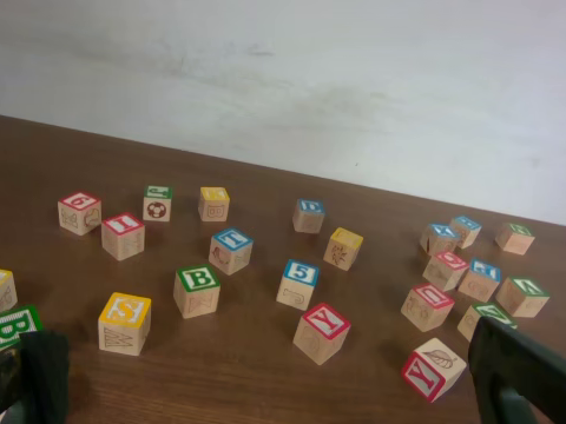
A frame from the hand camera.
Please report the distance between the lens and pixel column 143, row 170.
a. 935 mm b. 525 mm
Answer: b
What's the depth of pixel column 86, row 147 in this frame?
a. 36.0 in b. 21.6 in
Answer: b
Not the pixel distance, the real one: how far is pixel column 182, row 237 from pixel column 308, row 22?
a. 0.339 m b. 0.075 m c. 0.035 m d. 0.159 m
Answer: a
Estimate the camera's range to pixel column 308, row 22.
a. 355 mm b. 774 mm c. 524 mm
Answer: c
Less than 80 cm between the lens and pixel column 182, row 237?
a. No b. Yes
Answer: b
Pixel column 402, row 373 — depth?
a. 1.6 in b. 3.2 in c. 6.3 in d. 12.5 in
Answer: d
